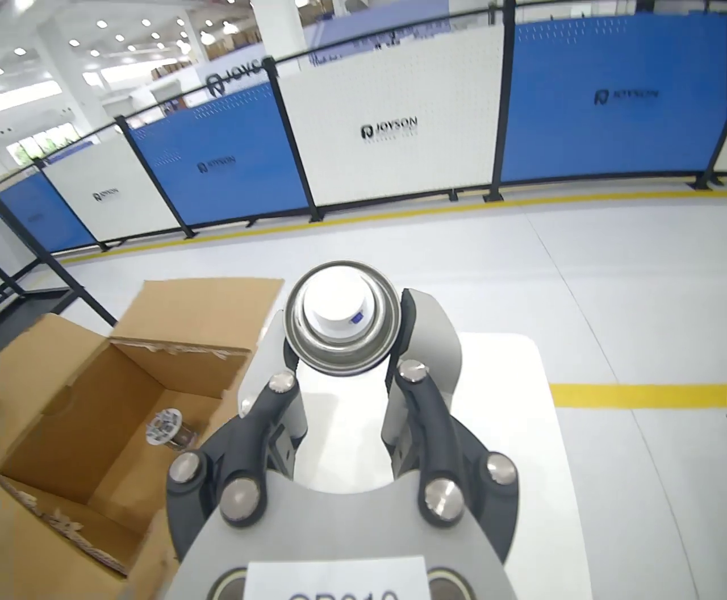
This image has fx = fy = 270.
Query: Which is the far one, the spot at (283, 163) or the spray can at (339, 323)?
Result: the spot at (283, 163)
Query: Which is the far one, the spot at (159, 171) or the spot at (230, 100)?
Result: the spot at (159, 171)
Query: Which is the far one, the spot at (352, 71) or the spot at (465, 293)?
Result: the spot at (352, 71)
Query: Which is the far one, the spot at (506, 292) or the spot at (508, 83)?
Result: the spot at (508, 83)
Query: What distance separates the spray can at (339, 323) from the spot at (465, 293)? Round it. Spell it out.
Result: one hundred forty-five centimetres
